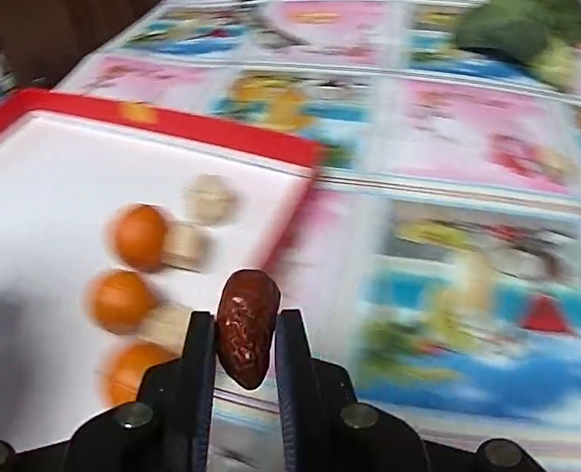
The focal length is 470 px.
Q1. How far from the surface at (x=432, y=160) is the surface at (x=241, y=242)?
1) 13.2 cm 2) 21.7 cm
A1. 1

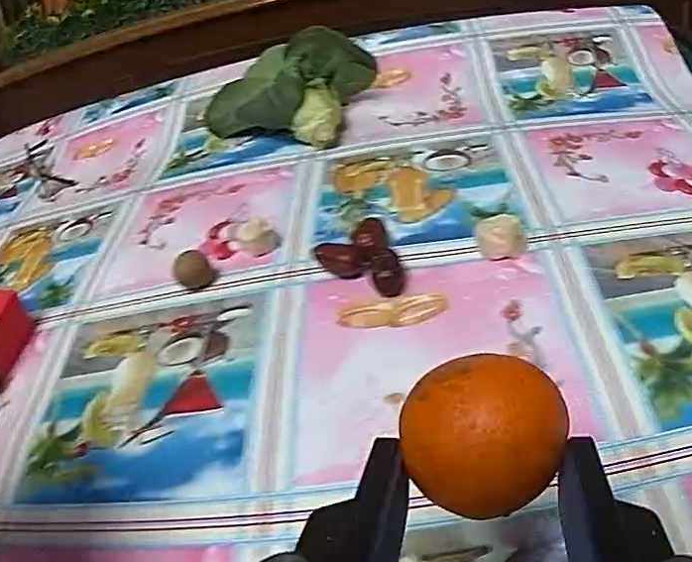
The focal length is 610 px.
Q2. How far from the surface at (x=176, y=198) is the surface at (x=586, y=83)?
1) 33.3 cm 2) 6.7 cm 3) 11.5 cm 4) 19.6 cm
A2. 1

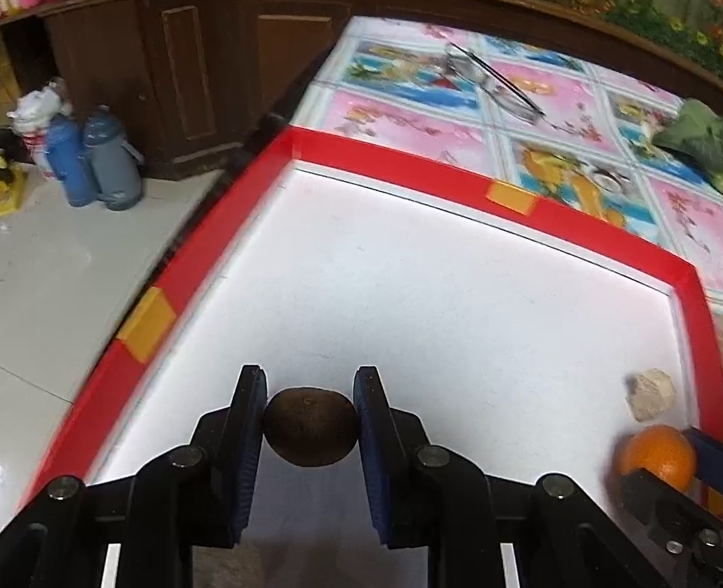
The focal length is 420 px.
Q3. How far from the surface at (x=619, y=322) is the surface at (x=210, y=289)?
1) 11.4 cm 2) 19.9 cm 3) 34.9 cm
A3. 2

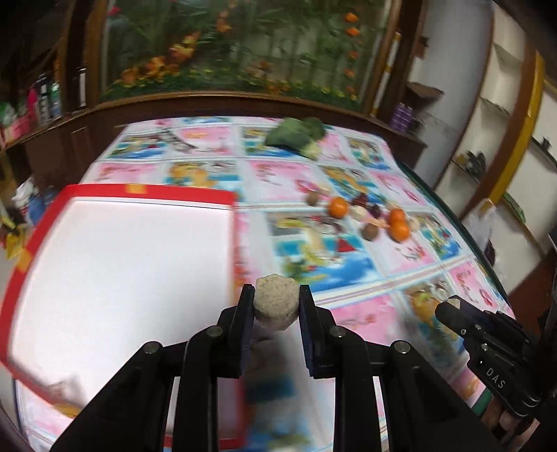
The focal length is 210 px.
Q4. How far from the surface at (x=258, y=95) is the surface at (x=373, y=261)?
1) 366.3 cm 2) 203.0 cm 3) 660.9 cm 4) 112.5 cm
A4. 4

